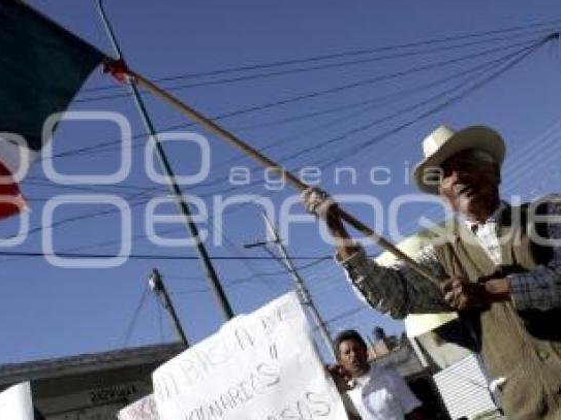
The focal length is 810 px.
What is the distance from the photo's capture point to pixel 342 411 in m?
4.14

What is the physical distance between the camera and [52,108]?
14.7 feet

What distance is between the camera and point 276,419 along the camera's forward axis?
14.4 feet

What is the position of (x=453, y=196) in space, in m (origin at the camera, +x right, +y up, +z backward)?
(0.68, 0.05, -3.22)

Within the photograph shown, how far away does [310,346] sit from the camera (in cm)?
441

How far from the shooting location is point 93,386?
56.9 ft

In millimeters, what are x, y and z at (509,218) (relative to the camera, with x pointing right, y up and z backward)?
(861, -30, -3069)

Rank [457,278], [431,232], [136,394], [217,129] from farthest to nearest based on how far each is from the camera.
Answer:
[136,394] > [431,232] > [217,129] > [457,278]

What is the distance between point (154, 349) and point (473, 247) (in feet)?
51.2

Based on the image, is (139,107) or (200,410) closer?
(200,410)

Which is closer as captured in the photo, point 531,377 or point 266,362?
point 531,377

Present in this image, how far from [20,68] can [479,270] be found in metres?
2.73

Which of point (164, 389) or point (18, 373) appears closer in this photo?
point (164, 389)

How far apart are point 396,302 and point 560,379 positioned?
65 cm

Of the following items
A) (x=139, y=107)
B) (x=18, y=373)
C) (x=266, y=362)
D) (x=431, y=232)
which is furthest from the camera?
(x=18, y=373)

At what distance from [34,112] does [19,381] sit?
11.4 meters

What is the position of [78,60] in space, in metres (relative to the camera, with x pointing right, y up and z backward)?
(-1.14, 0.84, -4.49)

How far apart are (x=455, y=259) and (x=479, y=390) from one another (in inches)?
1101

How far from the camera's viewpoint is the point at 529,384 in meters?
2.88

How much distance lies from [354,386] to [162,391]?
1.87 meters

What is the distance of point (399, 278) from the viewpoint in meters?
3.21

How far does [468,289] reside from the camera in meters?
2.78

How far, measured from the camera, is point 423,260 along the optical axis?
332 cm
